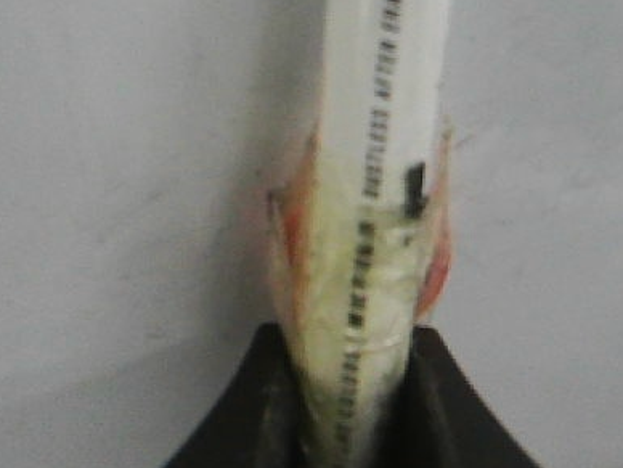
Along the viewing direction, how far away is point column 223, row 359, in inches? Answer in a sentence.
Point column 223, row 359 appears at a camera distance of 5.3 inches.
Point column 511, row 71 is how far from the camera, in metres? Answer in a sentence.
Seen from the camera, point column 511, row 71 lies at a depth of 0.118 metres.
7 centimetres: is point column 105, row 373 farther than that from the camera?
Yes
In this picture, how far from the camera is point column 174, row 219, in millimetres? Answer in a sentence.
From the viewpoint of this photo, point column 174, row 219 is 116 millimetres away.
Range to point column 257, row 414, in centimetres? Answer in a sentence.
The z-distance from the camera to point column 257, row 414 is 8.9 centimetres.
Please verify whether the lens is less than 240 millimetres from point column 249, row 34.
Yes
